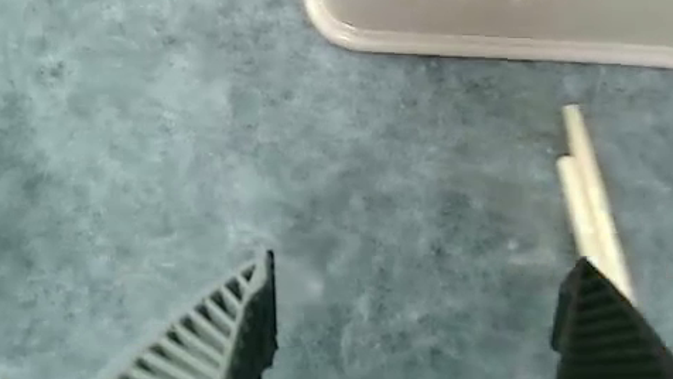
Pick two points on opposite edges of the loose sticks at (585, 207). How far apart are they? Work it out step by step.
True span ≈ 1.3 cm
Edge pixels: (569, 212), (609, 201)
Span in pixels = √((609 − 569)² + (212 − 201)²) = 41 px
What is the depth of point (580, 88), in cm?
19.9
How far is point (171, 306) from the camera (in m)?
0.169
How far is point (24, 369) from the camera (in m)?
0.161
